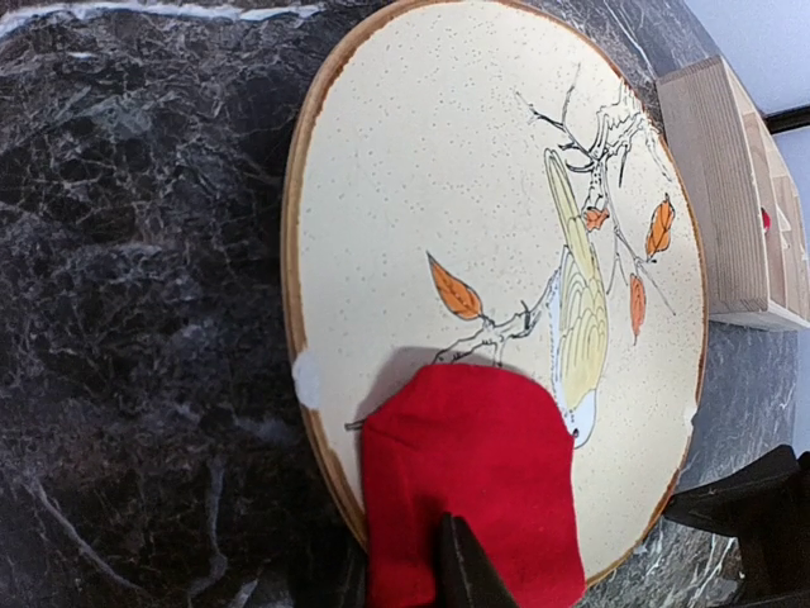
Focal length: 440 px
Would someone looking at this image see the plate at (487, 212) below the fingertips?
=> No
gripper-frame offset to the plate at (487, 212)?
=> Right 2.5 centimeters; up 6.0 centimeters; forward 5.9 centimeters
